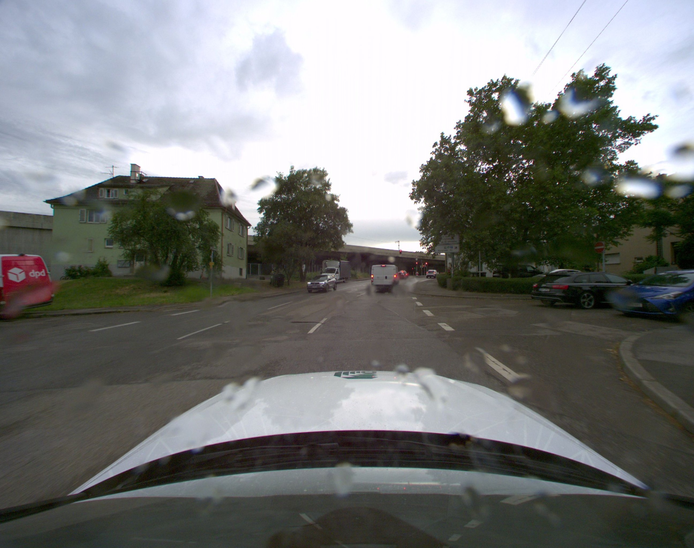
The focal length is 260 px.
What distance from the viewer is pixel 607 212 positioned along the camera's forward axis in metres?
17.2

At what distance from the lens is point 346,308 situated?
1171cm

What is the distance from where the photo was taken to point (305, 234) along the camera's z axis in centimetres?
3000

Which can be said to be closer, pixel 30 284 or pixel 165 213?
pixel 30 284

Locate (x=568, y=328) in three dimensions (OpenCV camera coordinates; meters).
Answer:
(5.65, 1.44, 6.77)

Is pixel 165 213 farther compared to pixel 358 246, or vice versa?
pixel 358 246

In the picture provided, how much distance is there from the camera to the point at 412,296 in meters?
17.3

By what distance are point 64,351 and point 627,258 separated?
44.8 metres

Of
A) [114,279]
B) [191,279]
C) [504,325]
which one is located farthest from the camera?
[191,279]

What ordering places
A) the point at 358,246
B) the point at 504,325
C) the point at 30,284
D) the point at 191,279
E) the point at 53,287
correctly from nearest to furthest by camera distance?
1. the point at 504,325
2. the point at 30,284
3. the point at 53,287
4. the point at 191,279
5. the point at 358,246

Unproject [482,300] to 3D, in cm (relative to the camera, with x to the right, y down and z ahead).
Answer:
(710, 150, 1409)

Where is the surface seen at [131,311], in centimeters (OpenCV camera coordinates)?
(-1033, 181, 1219)

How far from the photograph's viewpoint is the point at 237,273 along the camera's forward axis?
31.6 metres

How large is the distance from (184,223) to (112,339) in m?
14.7

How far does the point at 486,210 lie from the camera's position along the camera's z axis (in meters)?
21.7

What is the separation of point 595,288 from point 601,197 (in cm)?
1180

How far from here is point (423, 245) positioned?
25.2 meters

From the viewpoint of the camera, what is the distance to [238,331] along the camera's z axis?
23.4 ft

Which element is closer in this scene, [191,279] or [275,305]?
[275,305]

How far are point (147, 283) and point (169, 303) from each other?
8.90m

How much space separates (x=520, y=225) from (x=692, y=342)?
1721 cm

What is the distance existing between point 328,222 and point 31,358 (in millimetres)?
26883

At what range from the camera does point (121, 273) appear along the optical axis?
1020 inches
